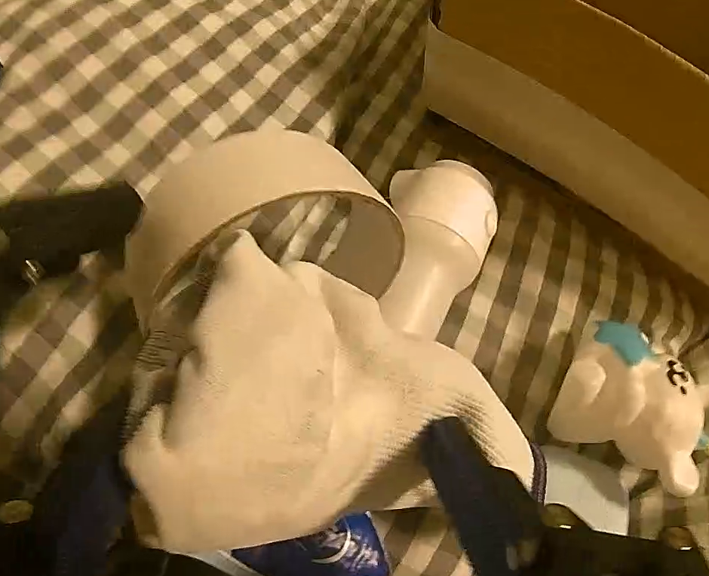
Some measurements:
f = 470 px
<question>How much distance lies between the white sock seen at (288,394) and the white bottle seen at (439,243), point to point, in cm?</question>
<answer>10 centimetres</answer>
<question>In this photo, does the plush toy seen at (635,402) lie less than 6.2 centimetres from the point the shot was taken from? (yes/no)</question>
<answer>no</answer>
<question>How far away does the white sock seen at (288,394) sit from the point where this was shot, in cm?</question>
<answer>9 centimetres</answer>
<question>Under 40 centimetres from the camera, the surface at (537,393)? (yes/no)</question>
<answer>yes</answer>
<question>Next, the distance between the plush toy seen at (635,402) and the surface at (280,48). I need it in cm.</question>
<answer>21 centimetres</answer>
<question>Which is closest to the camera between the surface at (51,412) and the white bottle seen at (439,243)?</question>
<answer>the surface at (51,412)</answer>
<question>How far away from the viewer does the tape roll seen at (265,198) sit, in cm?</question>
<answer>11 centimetres</answer>
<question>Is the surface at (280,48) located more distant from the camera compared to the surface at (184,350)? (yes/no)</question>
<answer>yes</answer>
